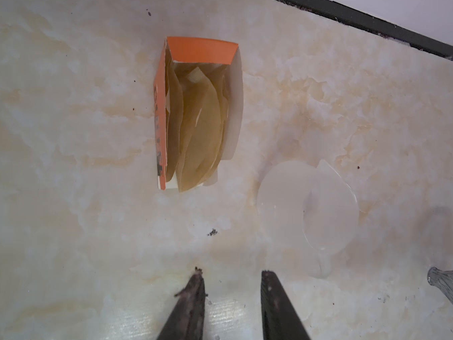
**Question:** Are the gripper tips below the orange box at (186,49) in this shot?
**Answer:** Yes.

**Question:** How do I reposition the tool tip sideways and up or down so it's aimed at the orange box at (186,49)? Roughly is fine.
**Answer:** 3 centimetres to the left and 8 centimetres up to line up with the orange box.

